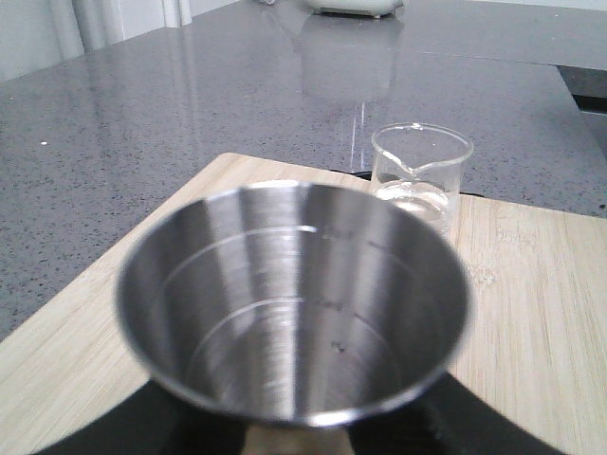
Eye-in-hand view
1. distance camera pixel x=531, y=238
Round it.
27 centimetres
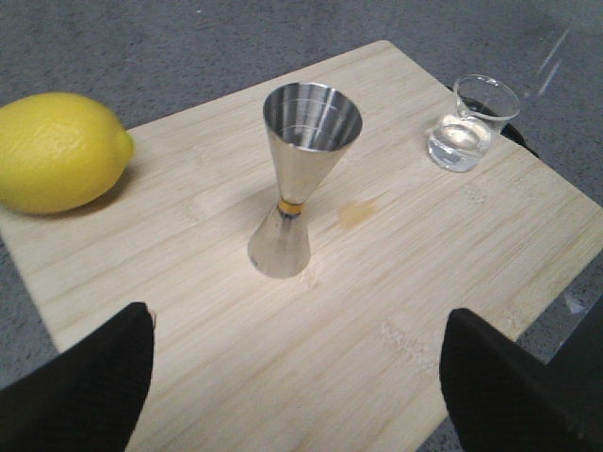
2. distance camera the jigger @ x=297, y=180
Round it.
23 centimetres
